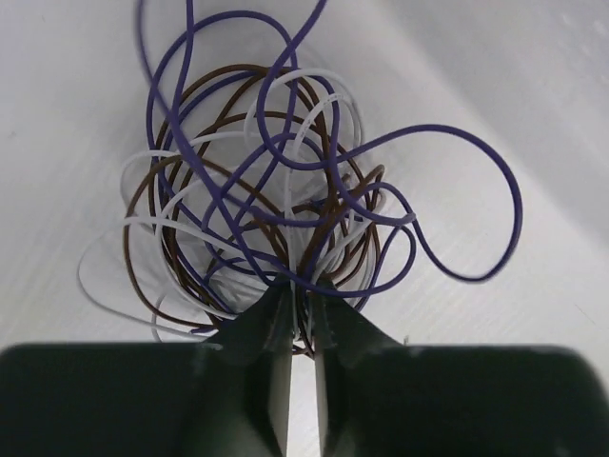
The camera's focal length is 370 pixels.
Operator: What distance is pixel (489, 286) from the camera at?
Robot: Around 164 millimeters.
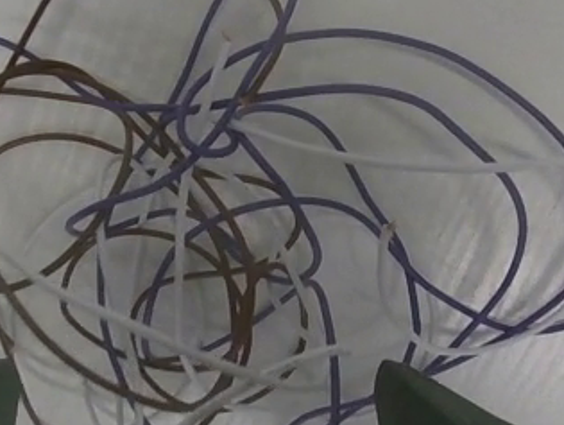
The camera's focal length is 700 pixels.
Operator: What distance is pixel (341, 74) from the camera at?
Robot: Around 190 millimeters.
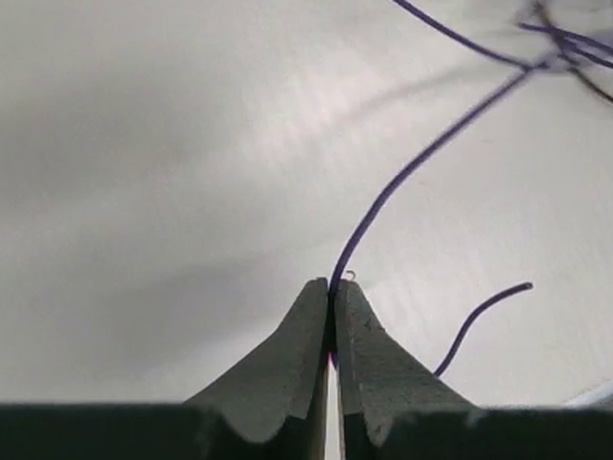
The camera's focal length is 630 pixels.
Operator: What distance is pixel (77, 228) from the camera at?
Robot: Around 191 millimeters.
